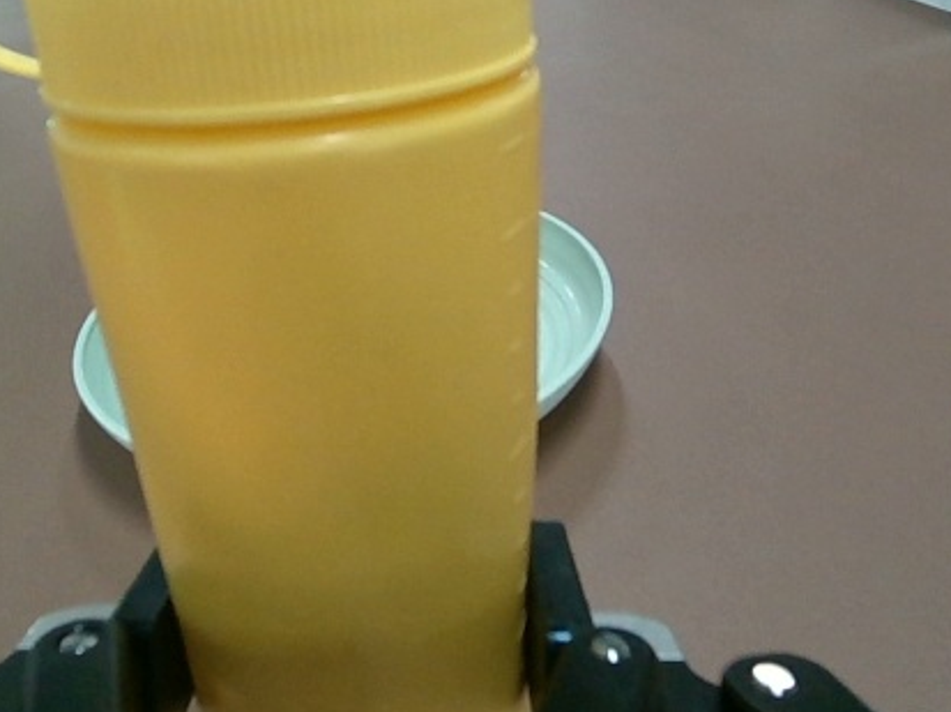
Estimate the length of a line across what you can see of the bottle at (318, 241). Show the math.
True span: about 4.6 cm
Opposite edges: (82, 258), (536, 226)
Apparent span = sqrt((536 - 82)^2 + (258 - 226)^2) = 455 px
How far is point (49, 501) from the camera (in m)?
0.29
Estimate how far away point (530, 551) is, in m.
0.14
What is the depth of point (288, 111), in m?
0.07
